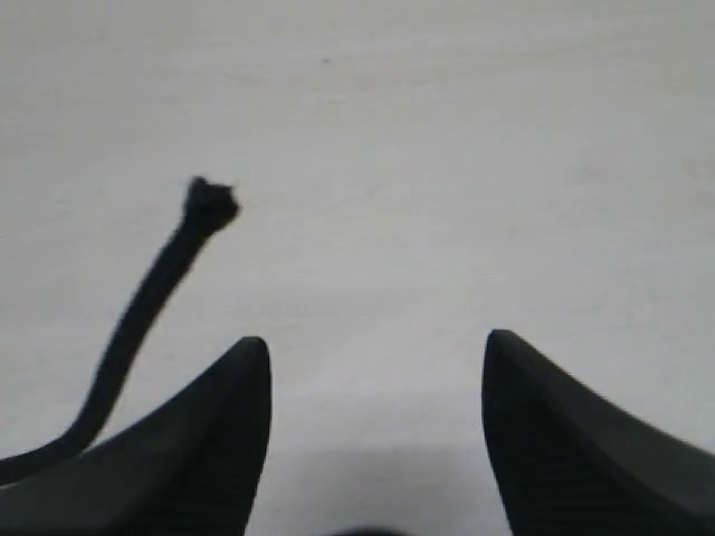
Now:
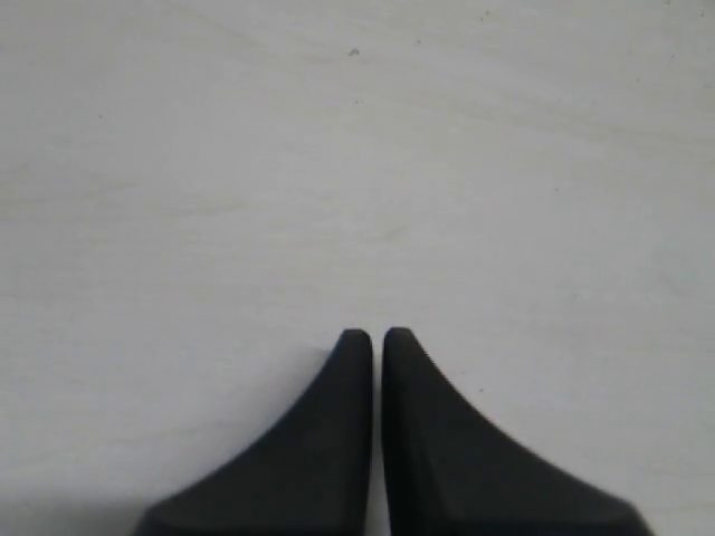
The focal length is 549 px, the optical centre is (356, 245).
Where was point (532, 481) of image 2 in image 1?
on the gripper
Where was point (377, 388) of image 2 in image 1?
on the gripper
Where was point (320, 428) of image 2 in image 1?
on the gripper
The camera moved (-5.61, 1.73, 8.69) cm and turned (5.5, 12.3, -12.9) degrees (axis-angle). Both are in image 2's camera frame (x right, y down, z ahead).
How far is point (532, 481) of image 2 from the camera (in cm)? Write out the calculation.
Match in image 1: it moves with the camera, so can't triangulate
Estimated depth ≈ 6.2 cm
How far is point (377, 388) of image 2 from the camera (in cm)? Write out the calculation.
Match in image 1: it moves with the camera, so can't triangulate
Estimated depth ≈ 12.5 cm
